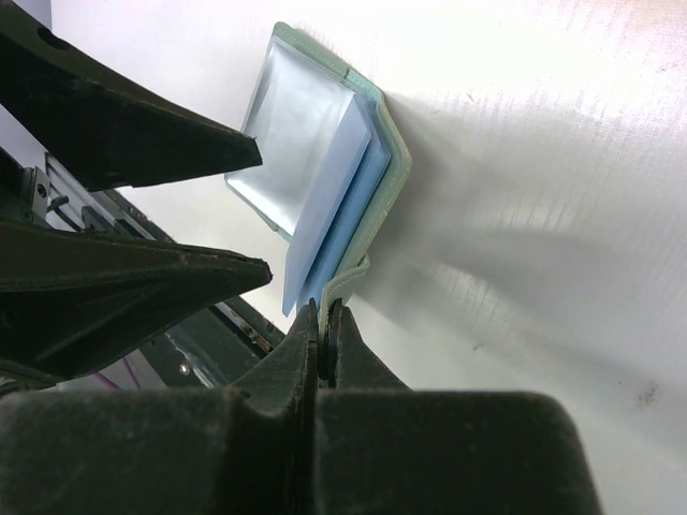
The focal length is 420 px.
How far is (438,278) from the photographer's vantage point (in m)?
0.192

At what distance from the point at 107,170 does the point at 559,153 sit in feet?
0.581

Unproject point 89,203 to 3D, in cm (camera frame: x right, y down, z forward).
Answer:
(-32.1, -7.1, 52.2)

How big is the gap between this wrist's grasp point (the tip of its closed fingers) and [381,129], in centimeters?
7.3

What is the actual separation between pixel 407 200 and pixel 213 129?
0.091 metres

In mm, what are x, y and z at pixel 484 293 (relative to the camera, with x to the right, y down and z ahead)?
(58, 14, 178)

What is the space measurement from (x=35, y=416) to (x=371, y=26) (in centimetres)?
20.8

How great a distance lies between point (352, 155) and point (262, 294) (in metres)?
0.165

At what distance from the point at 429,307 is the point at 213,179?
0.200 m

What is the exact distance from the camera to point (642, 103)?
131 millimetres

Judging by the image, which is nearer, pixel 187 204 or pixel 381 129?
pixel 381 129

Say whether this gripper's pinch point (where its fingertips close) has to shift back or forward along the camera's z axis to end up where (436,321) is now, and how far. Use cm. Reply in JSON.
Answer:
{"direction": "forward", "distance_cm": 4.8}

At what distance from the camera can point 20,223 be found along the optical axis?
106mm

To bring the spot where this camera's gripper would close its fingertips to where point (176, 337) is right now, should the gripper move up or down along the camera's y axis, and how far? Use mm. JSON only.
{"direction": "down", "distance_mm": 54}

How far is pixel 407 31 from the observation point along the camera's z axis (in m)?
0.185

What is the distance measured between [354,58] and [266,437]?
0.201 m

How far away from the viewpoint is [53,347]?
0.130 m

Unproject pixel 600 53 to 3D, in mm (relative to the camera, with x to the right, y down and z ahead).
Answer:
(84, -68, 137)

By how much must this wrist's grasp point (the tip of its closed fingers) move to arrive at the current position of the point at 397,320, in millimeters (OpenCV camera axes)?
(32, 11, 64)

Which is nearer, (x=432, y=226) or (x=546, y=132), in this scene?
(x=546, y=132)

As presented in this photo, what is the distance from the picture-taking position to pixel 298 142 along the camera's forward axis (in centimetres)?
22.7

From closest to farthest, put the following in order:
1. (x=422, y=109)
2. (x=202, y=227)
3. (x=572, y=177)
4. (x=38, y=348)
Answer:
(x=38, y=348), (x=572, y=177), (x=422, y=109), (x=202, y=227)

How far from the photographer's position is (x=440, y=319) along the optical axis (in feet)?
0.639

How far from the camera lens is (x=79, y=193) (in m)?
0.537

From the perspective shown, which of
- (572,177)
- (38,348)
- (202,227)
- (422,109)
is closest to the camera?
(38,348)

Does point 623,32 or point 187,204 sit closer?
point 623,32

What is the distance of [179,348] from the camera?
397 mm
